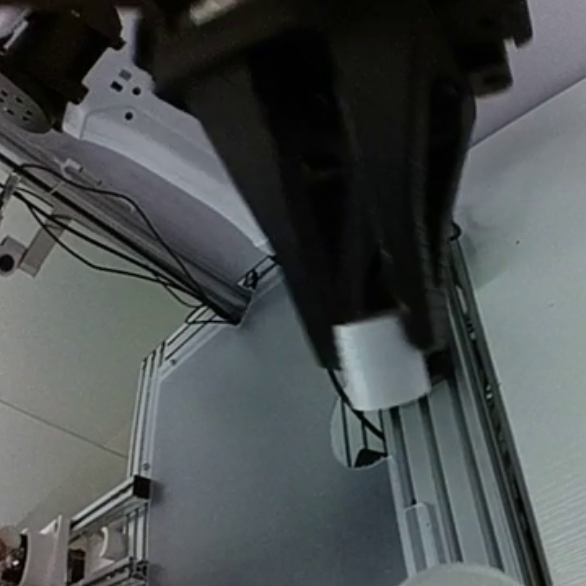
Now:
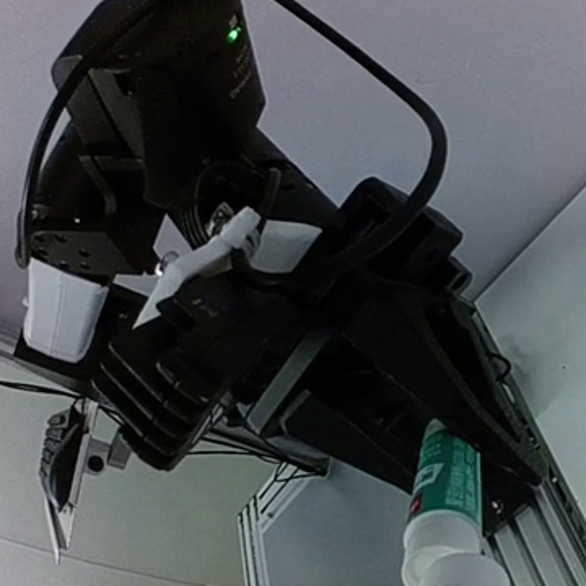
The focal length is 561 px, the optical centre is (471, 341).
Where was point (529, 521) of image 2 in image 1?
[442, 400]
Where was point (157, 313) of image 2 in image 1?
moved
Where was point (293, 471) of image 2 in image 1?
[210, 316]
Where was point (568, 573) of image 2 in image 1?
[472, 461]
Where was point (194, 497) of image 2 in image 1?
[109, 346]
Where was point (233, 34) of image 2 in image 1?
moved
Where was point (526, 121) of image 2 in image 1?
out of view
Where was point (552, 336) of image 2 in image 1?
[514, 211]
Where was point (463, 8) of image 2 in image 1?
out of view
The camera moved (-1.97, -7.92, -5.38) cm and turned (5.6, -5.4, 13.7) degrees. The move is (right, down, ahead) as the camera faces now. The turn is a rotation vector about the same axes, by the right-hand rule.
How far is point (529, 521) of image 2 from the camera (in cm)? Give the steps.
Same point in image 1: (442, 400)
Lens distortion: too large to triangulate
Depth by eye: about 50.1 cm
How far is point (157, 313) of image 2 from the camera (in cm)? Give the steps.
Same point in image 1: it moved, so can't triangulate
Depth by eye: about 10.0 cm
